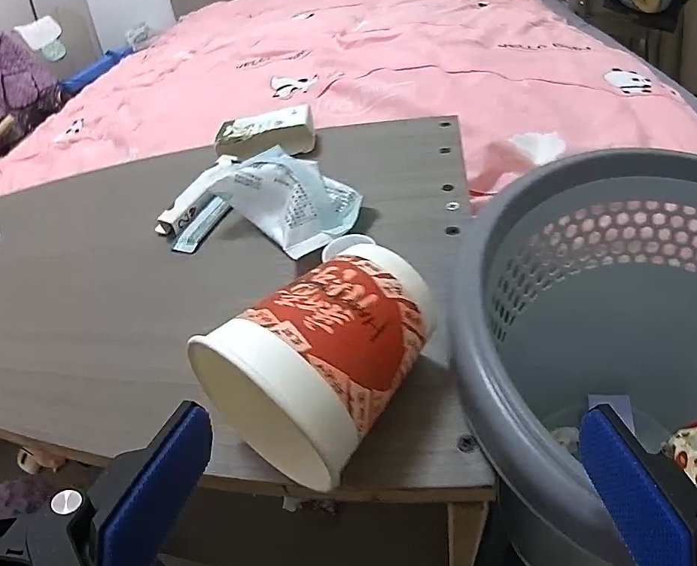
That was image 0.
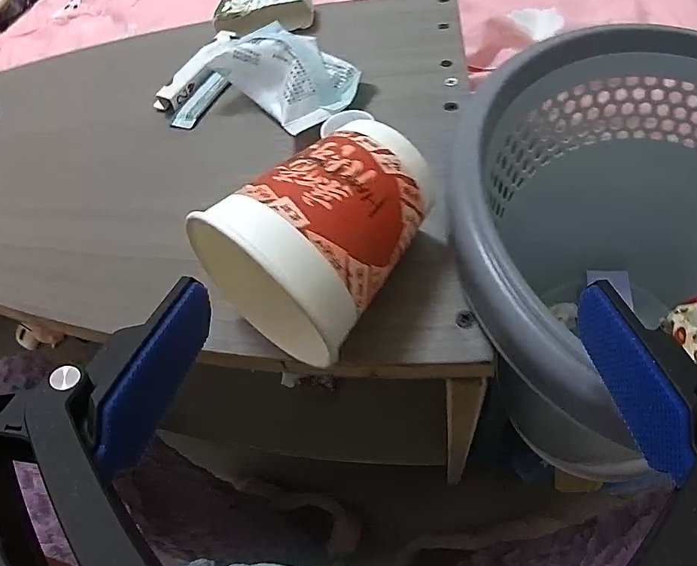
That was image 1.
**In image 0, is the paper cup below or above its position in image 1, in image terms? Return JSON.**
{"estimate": "below"}

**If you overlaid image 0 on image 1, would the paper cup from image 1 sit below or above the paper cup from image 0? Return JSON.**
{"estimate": "above"}

